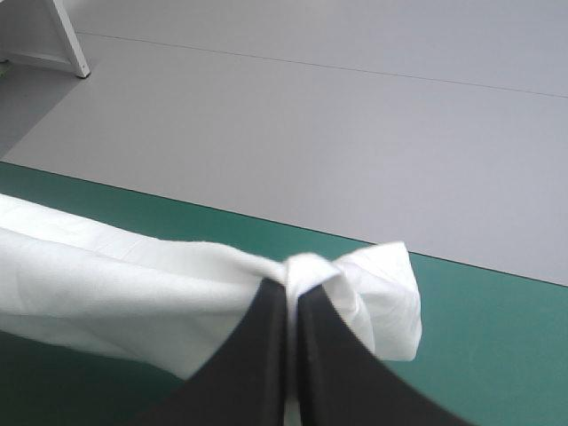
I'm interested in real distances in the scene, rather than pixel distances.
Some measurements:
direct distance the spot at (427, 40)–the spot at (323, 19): 24.0cm.
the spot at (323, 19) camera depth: 102.6cm.
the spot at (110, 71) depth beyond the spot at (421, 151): 17.4cm.
